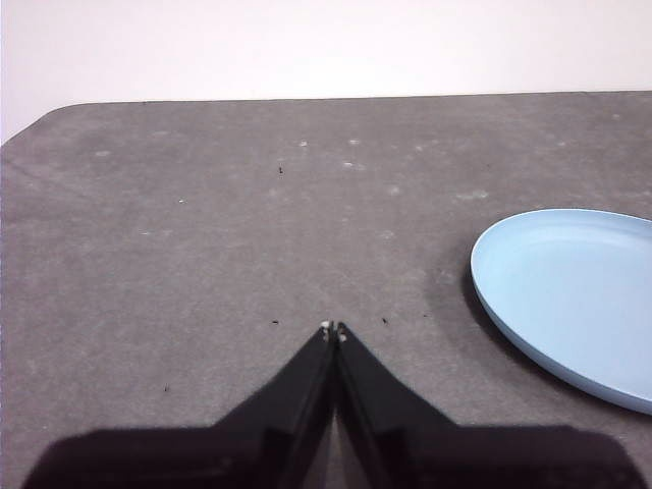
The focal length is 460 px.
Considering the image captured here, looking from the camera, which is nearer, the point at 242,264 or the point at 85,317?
the point at 85,317

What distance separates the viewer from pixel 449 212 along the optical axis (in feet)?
1.446

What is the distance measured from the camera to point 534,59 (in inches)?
30.13

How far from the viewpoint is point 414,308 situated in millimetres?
324

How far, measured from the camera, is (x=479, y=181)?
498 millimetres

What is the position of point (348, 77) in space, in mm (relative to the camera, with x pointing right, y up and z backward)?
(24, 272, -751)

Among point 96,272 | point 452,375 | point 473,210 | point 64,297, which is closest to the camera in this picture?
point 452,375

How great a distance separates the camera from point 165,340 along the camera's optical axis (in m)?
0.296

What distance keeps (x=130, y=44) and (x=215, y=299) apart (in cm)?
54.6

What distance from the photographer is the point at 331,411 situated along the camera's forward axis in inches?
4.60

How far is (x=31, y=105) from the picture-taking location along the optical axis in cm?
72.6

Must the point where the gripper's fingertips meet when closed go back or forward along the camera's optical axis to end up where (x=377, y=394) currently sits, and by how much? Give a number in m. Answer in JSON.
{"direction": "back", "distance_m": 0.044}

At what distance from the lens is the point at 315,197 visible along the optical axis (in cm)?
46.5

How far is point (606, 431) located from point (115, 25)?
30.08 inches

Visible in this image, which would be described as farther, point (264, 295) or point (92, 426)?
point (264, 295)

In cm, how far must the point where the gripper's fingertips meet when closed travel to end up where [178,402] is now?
16.2

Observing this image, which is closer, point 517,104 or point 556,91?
point 517,104

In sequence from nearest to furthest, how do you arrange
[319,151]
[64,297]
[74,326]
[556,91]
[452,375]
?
[452,375] < [74,326] < [64,297] < [319,151] < [556,91]

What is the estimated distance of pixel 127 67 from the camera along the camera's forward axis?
713 mm

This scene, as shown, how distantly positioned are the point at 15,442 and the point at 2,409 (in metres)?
0.028

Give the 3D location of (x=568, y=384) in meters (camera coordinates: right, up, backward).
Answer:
(0.136, -0.080, -0.268)

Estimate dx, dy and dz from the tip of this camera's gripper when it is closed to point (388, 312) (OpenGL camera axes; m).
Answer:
(0.038, -0.020, -0.188)

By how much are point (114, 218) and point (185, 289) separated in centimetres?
13.9

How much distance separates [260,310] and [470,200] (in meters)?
0.252

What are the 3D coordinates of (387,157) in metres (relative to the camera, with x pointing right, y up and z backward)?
(0.064, 0.106, -0.554)

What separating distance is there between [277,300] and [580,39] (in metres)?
0.716

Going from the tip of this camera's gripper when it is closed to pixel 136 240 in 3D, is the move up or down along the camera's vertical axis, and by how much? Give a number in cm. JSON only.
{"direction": "up", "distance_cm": 3.1}
